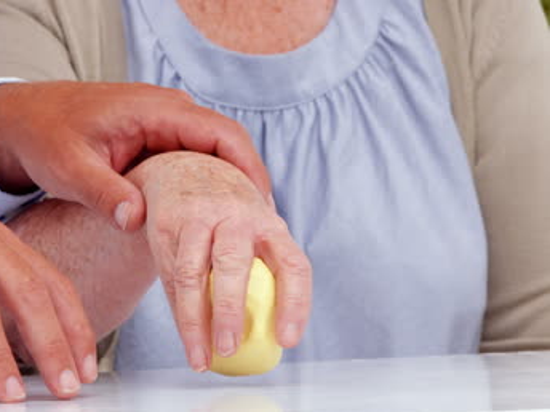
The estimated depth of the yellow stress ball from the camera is 36.0 inches.
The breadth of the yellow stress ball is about 1.7 inches.
